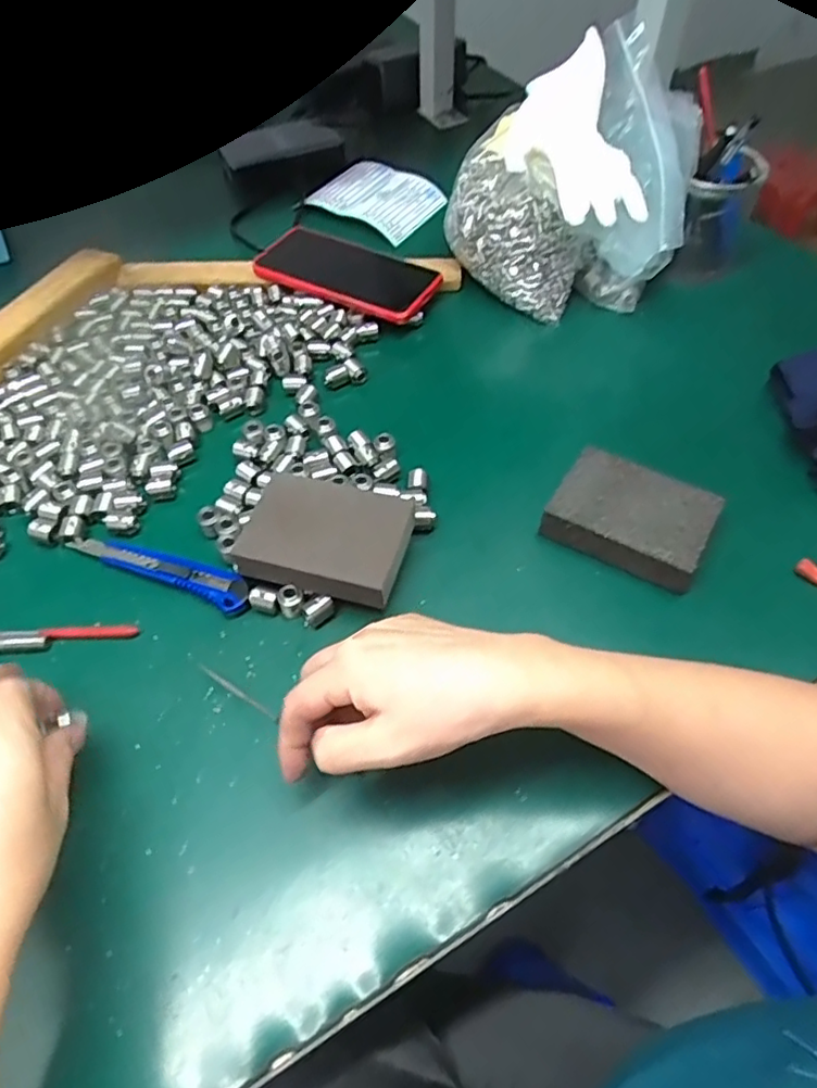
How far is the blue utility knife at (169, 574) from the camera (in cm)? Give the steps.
Edge pixels: (76, 539), (246, 610)
True span parallel to the image plane ~ 12.2 cm
Span in pixels = sqrt((246 - 76)**2 + (610 - 539)**2) = 184 px
Focal length ~ 670 px
Depth = focal length * true span / span in pixels = 670 * 12.2 / 184 = 44.4 cm
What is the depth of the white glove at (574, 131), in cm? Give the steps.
Edge pixels: (590, 27), (644, 222)
True span parallel to the image plane ~ 16.5 cm
Span in pixels = sqrt((644 - 590)**2 + (222 - 27)**2) = 202 px
Depth = focal length * true span / span in pixels = 670 * 16.5 / 202 = 54.7 cm
